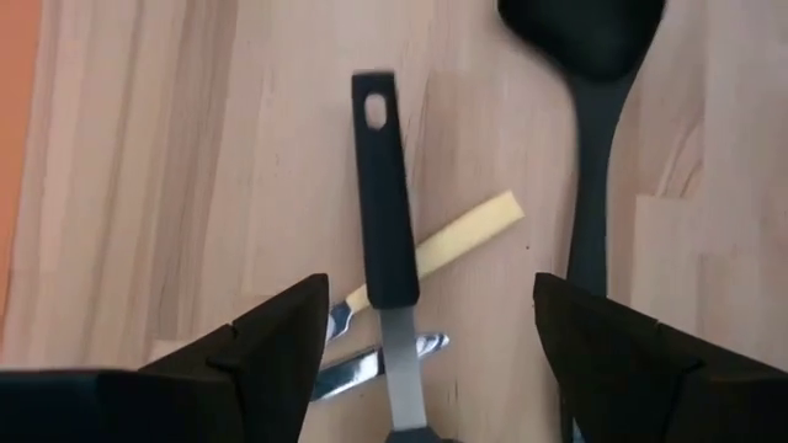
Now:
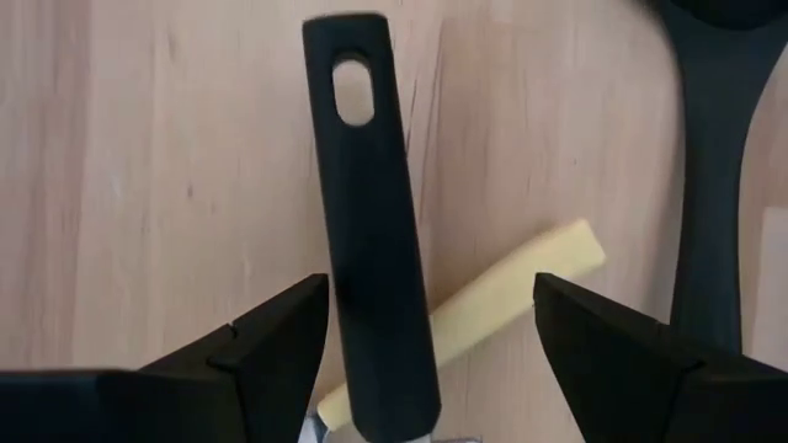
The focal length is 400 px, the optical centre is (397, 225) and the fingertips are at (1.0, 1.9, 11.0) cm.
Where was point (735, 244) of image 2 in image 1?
[605, 210]
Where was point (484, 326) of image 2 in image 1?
[449, 254]
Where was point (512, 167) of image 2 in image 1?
[469, 160]
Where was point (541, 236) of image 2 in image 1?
[485, 202]
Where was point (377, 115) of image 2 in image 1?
[388, 125]
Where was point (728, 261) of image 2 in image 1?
[601, 221]
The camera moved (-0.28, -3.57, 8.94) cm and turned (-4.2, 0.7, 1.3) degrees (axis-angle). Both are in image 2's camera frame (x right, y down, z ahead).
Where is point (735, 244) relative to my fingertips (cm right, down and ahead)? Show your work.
Match in image 1: (605, 210)
Lens distortion: small
Without the rotation = (605, 210) rotated by (4.2, -0.7, -1.3) degrees = (599, 176)
Shift in x = 599 − 735 = -136 px
Pixels from centre = 599 − 397 = 202 px
Depth = (focal length × move right − pixels from centre × move ahead) / shift = (400 × (-0.28) − 202 × 8.94) / (-136) = (-112 − 1805.88) / (-136) = -1917.88 / (-136) = 14.1 cm
Right of the camera ≈ 12.1 cm
Down from the camera ≈ 0.7 cm
From the fingertips = (right, down, depth) − fingertips = (12.1, 0.7, 14.1) − (1.0, 1.9, 11.0) = (11.1, -1.2, 3.1) cm
Between the fingers? no
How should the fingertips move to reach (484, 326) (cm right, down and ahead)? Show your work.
Match in image 1: (449, 254)
Lens distortion: small
Without the rotation = (449, 254) rotated by (4.2, -0.7, -1.3) degrees = (444, 223)
Shift in y = 223 − 326 = -103 px
Pixels from centre = 223 − 225 = -2 px
Depth = (focal length × move down − pixels from centre × move ahead) / shift = (400 × (-3.57) − (-2) × 8.94) / (-103) = (-1428 − (-17.88)) / (-103) = -1410.12 / (-103) = 13.7 cm
Right of the camera = (x − centre x) × depth / focal length = (484 − 397) × 13.7 / 400 = 3.0 cm
Down from the camera = (y − centre y) × depth / focal length = (326 − 225) × 13.7 / 400 = 3.5 cm
From the fingertips = (right, down, depth) − fingertips = (3.0, 3.5, 13.7) − (1.0, 1.9, 11.0) = (2.0, 1.6, 2.7) cm
Between the fingers? no
